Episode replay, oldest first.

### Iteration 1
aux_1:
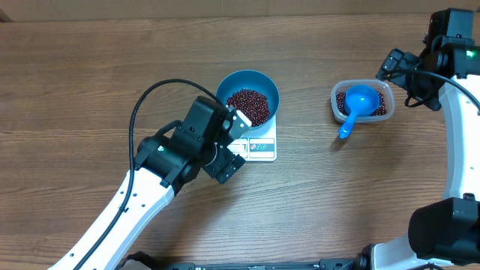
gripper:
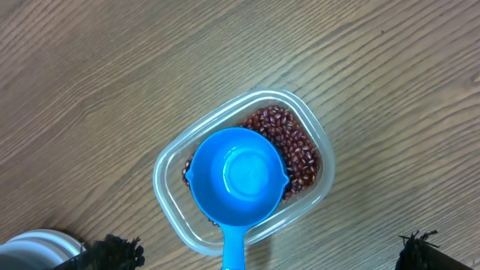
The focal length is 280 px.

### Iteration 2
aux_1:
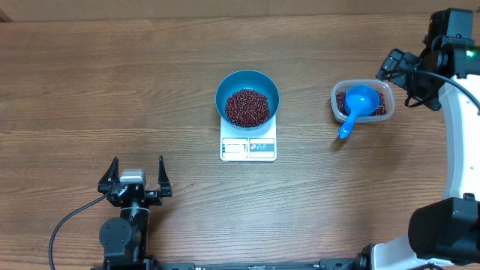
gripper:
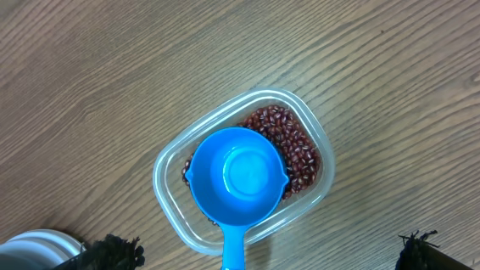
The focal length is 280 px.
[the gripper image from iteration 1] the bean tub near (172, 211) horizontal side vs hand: left
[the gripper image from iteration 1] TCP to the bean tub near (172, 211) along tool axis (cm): 13
